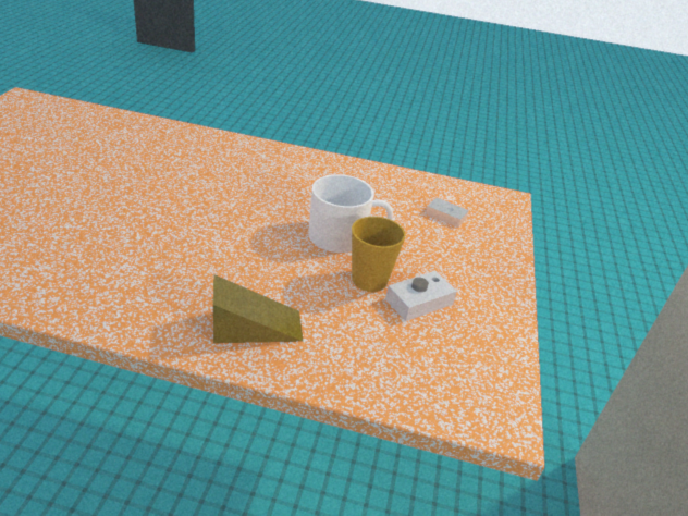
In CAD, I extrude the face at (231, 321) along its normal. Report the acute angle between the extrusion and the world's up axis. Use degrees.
90 deg.
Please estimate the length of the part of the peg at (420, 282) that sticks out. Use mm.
9 mm.
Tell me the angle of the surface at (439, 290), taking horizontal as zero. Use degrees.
1 deg.
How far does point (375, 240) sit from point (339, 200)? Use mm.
137 mm.
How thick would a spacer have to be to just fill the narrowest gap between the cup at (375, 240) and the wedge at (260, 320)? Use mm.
104 mm.
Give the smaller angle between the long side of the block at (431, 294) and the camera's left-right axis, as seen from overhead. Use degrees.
32 deg.
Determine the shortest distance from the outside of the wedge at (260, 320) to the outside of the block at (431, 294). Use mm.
132 mm.
